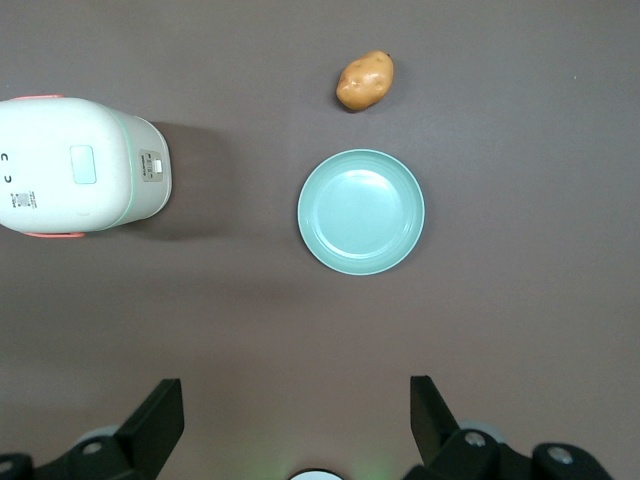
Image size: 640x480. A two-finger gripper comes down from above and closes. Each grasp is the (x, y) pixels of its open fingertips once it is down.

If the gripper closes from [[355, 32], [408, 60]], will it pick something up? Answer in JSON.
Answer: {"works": false, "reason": "misses"}

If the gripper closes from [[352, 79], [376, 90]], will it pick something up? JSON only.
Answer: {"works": false, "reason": "too_narrow"}

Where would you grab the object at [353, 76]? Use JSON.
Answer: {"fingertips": [[350, 58], [379, 109]]}

